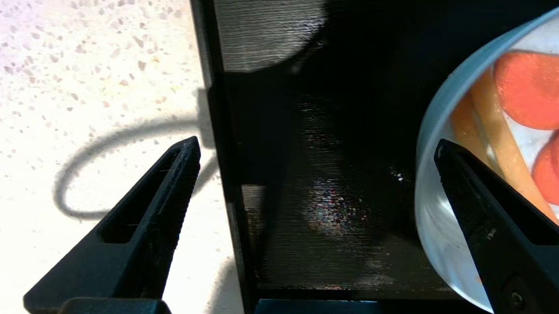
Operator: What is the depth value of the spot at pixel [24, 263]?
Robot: roughly 225mm
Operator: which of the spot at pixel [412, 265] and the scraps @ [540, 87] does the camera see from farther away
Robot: the spot at pixel [412, 265]
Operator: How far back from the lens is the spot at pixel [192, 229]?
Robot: roughly 194mm
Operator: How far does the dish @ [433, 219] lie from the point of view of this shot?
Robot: roughly 132mm
